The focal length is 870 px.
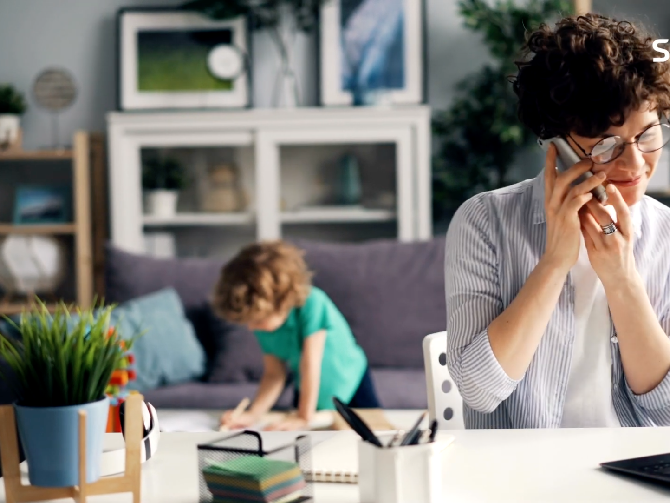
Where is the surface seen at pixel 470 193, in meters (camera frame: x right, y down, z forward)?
(0.58, -0.25, 3.71)

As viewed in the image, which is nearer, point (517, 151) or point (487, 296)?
point (487, 296)

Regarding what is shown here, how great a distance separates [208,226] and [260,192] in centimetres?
31

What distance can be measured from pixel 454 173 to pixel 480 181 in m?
0.12

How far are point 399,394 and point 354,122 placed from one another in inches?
50.5

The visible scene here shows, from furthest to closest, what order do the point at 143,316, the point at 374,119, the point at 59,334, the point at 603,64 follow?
1. the point at 374,119
2. the point at 143,316
3. the point at 603,64
4. the point at 59,334

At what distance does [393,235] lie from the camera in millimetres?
3675

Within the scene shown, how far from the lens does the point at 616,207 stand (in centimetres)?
130

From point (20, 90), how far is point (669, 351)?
346 centimetres

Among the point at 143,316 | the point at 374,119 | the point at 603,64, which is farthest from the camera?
the point at 374,119

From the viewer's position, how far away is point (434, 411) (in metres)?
1.51

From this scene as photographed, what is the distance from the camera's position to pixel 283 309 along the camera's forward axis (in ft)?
7.84

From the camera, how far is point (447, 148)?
377cm

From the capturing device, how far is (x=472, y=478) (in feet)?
3.48

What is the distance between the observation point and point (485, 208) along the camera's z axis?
1443 mm

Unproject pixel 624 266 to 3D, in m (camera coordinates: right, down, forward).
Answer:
(0.43, 0.02, 1.29)

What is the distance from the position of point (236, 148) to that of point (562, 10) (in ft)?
4.83

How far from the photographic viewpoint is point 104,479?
1.00 metres

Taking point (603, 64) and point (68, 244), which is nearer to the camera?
point (603, 64)

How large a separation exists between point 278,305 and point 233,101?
5.28 feet

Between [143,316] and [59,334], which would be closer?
[59,334]

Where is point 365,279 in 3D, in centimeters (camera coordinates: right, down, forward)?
(11, 10, 319)

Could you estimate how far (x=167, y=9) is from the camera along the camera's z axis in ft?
12.8
